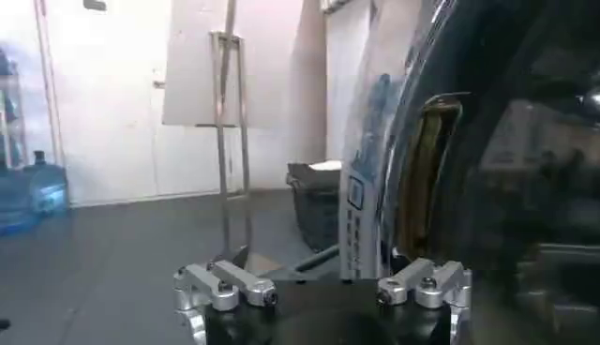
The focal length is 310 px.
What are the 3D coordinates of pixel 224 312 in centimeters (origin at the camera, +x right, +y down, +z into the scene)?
(-3.1, 5.4, 12.2)

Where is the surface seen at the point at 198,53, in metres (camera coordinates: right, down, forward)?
(-0.414, -0.489, 1.209)

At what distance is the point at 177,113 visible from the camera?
1238mm

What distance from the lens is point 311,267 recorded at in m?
1.013

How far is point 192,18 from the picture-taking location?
3.762ft

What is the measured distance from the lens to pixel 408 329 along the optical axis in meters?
0.114

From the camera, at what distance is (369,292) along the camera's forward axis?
0.137 m

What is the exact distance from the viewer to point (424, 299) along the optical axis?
0.416 ft

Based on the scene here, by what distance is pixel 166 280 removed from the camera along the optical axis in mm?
1388

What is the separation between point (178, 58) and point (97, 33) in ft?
6.618

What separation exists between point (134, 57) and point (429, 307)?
3167 mm

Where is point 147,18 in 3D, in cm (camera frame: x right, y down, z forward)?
(-136.0, -139.3, 265.8)

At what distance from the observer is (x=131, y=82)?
2.691 m

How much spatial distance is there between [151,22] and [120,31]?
269 millimetres

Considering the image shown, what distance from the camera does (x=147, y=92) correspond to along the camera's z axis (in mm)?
2747
